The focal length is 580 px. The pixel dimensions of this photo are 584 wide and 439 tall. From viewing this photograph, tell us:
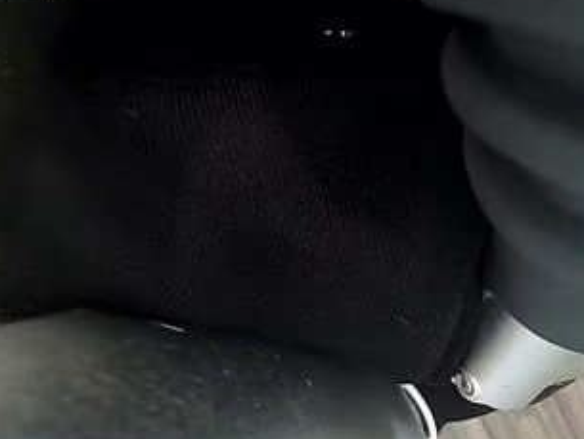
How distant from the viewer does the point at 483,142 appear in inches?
2.70

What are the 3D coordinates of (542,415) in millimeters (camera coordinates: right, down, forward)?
(281, 216, 602)

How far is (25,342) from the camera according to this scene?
11.0 cm

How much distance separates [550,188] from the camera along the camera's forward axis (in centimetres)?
6.4

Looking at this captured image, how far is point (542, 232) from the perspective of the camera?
68 mm

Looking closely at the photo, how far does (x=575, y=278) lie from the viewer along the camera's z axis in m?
0.070

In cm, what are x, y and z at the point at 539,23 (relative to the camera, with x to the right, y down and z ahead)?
(2.1, -1.6, 5.1)

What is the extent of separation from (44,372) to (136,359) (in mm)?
15

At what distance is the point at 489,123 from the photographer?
0.064m

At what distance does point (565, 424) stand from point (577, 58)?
662mm

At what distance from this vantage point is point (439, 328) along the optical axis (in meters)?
0.078

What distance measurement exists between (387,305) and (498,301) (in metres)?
0.019

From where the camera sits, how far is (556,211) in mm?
66
